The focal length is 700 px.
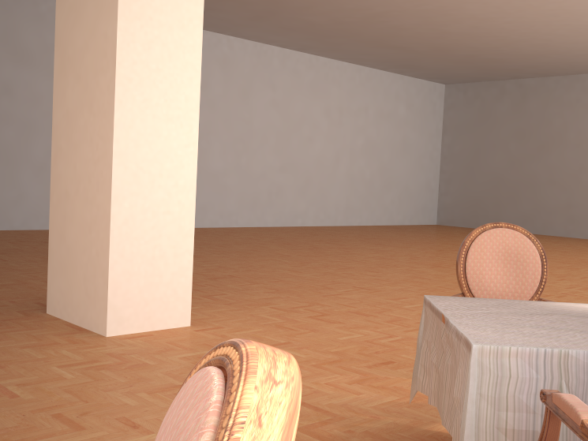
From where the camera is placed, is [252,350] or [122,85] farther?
[122,85]

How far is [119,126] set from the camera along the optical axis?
447 centimetres

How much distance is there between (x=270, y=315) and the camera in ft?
18.1

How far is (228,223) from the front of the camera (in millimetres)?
14896

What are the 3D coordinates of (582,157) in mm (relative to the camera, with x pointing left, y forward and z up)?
(-7038, 17073, 1539)

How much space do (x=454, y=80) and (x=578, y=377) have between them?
59.4ft

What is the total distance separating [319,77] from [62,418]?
46.5ft

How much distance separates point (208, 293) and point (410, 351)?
239 cm

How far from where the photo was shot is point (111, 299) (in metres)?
4.52

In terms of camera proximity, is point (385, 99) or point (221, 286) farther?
point (385, 99)

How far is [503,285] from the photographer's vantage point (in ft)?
9.79

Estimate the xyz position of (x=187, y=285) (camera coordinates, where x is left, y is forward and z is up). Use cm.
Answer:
(75, 492, -46)

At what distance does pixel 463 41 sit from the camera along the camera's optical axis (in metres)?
14.0

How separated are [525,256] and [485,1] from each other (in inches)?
352

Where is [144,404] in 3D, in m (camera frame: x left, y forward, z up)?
(0.69, 3.24, -0.85)

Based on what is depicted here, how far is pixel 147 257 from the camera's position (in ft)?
15.4

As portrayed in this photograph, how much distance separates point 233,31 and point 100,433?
12228mm

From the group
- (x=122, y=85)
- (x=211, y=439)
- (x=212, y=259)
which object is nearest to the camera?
(x=211, y=439)

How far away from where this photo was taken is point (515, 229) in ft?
9.96

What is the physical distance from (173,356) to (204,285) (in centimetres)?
274

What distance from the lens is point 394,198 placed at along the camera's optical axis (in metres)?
18.7

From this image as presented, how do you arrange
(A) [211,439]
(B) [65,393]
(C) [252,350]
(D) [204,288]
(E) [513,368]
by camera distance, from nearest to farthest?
(A) [211,439] < (C) [252,350] < (E) [513,368] < (B) [65,393] < (D) [204,288]

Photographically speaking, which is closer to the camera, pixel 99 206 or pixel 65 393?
pixel 65 393
